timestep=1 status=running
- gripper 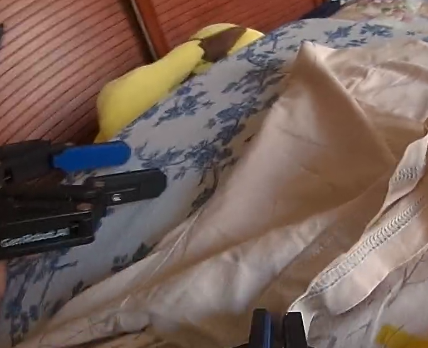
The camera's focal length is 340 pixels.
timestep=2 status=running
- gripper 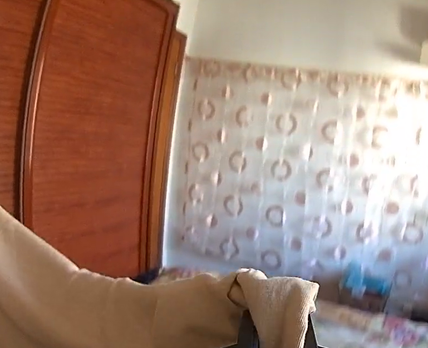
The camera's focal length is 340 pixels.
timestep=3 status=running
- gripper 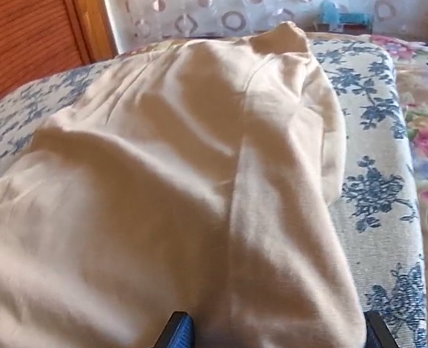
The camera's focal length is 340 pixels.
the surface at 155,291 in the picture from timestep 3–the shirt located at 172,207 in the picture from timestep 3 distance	0.035 meters
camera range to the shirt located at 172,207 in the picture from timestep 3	0.141 meters
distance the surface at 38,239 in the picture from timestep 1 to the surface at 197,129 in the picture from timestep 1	0.147 meters
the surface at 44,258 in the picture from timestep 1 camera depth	0.213 meters
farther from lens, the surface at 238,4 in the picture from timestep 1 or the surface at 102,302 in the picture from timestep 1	the surface at 238,4 in the picture from timestep 1
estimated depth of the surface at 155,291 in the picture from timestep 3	0.123 meters
